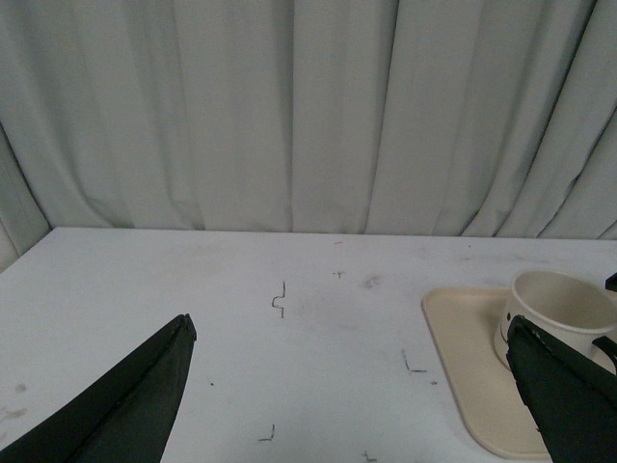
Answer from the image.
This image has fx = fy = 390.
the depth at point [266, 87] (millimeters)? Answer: 478 millimeters.
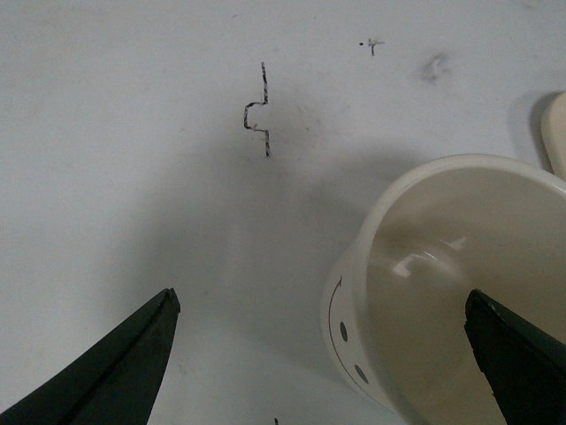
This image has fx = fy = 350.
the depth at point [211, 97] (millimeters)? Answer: 220 millimeters.
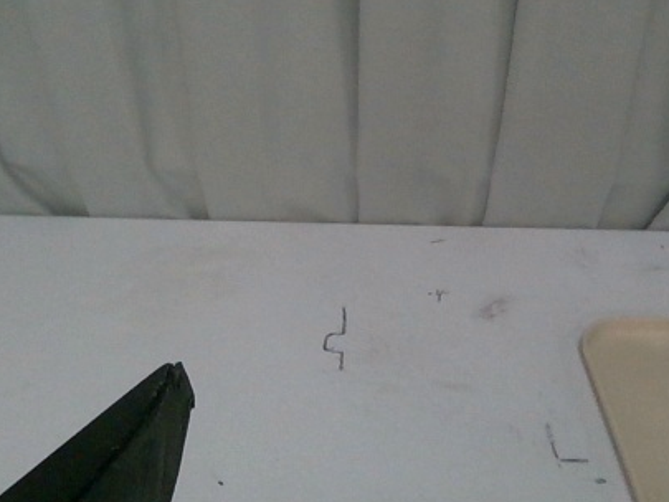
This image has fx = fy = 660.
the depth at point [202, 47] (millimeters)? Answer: 511 millimeters.
